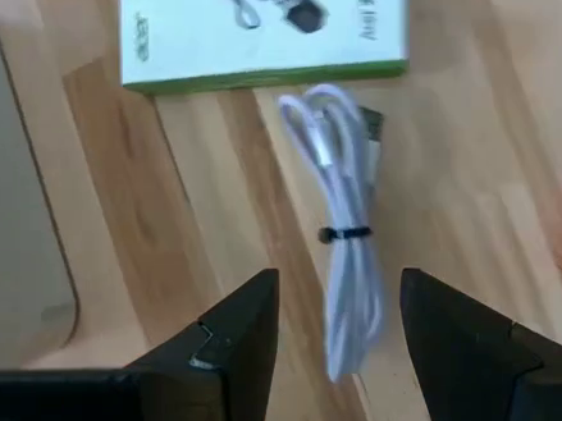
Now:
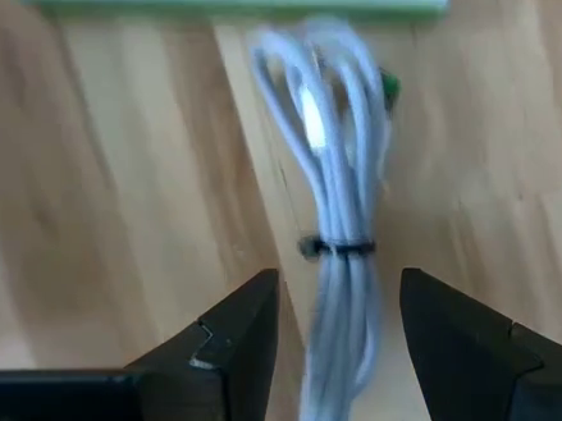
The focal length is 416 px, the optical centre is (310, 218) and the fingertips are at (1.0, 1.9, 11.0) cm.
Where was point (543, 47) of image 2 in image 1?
[487, 82]
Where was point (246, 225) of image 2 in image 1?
[283, 225]
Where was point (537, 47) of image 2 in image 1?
[482, 82]
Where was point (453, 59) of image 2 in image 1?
[423, 97]
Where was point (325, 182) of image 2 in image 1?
[332, 187]
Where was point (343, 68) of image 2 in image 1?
[334, 109]
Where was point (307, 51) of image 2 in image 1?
[308, 102]
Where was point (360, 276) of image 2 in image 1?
[360, 252]
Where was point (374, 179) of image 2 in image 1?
[364, 182]
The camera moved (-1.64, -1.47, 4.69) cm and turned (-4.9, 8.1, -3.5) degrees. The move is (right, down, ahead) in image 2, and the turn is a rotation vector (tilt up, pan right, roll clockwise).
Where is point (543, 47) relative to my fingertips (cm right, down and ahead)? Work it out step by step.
In image 1: (487, 82)
Lens distortion: small
With the camera's turn undone = (487, 82) rotated by (4.9, -8.1, 3.5) degrees = (434, 59)
Disparity in x = 434 - 543 = -109 px
Pixels from centre = 434 - 310 = 124 px
Depth = (focal length * move right - pixels from centre * move ahead) / disparity = (416 * (-1.64) - 124 * 4.69) / (-109) = (-682.24 - 581.56) / (-109) = -1263.8 / (-109) = 11.6 cm
Right of the camera = (x - centre x) * depth / focal length = (543 - 310) * 11.6 / 416 = 6.5 cm
Down from the camera = (y - centre y) * depth / focal length = (47 - 218) * 11.6 / 416 = -4.8 cm
Offset = (right, down, depth) - fingertips = (6.5, -4.8, 11.6) - (1.0, 1.9, 11.0) = (5.5, -6.7, 0.6) cm
Is that point where the fingertips would close? no
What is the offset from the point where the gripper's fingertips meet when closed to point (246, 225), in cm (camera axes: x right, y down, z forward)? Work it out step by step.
In image 1: (283, 225)
Lens distortion: small
With the camera's turn undone = (283, 225) rotated by (4.9, -8.1, 3.5) degrees = (224, 186)
Disparity in y = 186 - 225 = -39 px
Pixels from centre = 186 - 218 = -32 px
Depth = (focal length * move down - pixels from centre * move ahead) / disparity = (416 * (-1.47) - (-32) * 4.69) / (-39) = (-611.52 - (-150.08)) / (-39) = -461.44 / (-39) = 11.8 cm
Right of the camera = (x - centre x) * depth / focal length = (246 - 310) * 11.8 / 416 = -1.8 cm
Down from the camera = (y - centre y) * depth / focal length = (225 - 218) * 11.8 / 416 = 0.2 cm
Offset = (right, down, depth) - fingertips = (-1.8, 0.2, 11.8) - (1.0, 1.9, 11.0) = (-2.8, -1.7, 0.8) cm
Is that point where the fingertips would close? maybe
